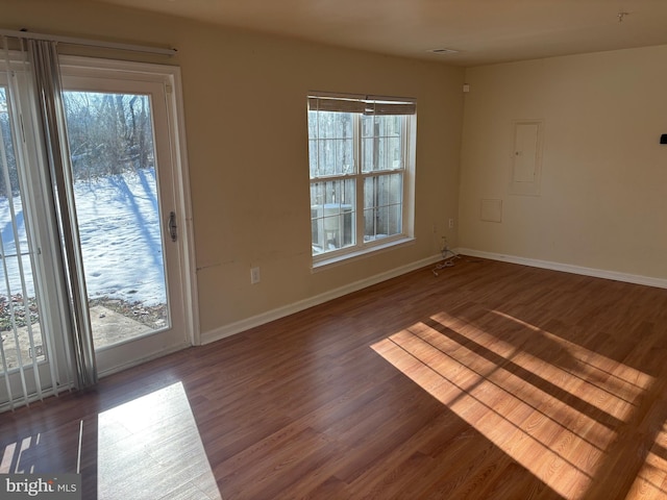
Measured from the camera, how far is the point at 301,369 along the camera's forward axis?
131 inches

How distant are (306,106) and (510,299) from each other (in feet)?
8.55

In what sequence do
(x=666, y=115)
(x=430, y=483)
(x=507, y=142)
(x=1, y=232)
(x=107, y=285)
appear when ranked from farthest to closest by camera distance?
(x=507, y=142)
(x=666, y=115)
(x=107, y=285)
(x=1, y=232)
(x=430, y=483)

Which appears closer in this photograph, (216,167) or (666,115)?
(216,167)

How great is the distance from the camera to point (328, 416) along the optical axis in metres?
2.78

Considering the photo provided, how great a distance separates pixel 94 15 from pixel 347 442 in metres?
2.83

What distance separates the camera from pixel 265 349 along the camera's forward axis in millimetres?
3654

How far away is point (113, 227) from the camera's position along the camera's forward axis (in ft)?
10.4

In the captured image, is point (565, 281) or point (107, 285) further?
point (565, 281)

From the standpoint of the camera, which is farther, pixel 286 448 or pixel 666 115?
pixel 666 115

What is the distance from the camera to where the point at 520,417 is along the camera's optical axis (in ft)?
9.03

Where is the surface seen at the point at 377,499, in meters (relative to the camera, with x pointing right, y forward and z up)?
(0.19, 2.14, -1.08)

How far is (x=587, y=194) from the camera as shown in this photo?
531 cm

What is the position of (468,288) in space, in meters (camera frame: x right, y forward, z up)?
(1.39, 5.07, -0.39)

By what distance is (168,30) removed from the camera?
129 inches

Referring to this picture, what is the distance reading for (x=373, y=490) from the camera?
7.21 feet

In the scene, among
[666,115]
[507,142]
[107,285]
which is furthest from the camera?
[507,142]

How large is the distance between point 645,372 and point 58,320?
3.74 meters

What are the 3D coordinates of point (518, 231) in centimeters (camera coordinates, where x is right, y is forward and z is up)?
(222, 593, 22)

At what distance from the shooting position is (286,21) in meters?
3.39

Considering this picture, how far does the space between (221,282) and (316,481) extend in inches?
76.2

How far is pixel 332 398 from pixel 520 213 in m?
3.89

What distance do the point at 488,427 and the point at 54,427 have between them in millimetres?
2352
